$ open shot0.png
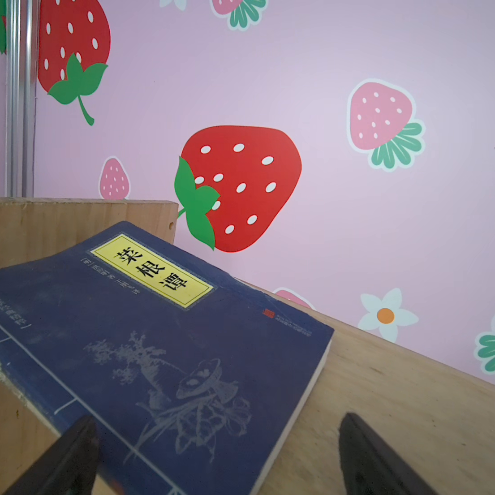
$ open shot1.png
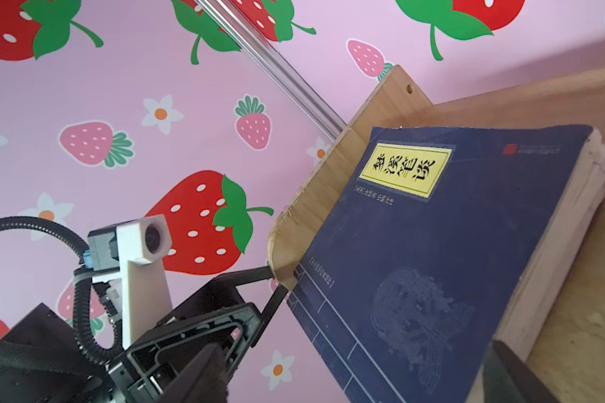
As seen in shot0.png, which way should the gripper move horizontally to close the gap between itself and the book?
left
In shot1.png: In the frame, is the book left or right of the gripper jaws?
right
